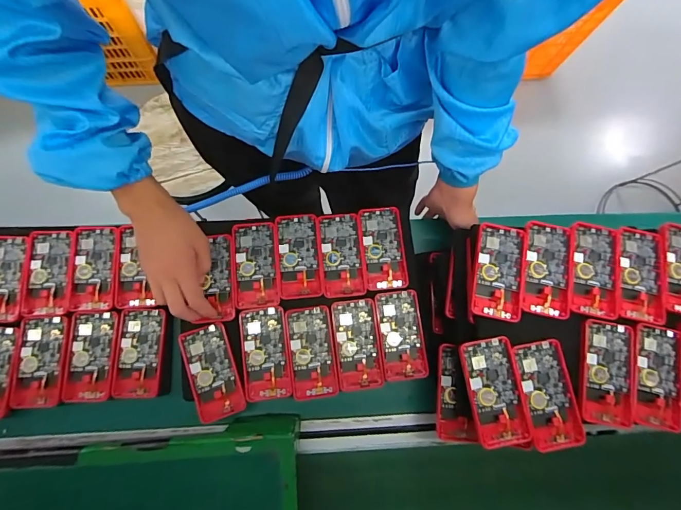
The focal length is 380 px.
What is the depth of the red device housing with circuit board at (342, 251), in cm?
56.4
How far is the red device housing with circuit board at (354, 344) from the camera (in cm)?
53.8
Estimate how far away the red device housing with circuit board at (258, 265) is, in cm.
54.9
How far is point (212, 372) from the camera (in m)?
0.508
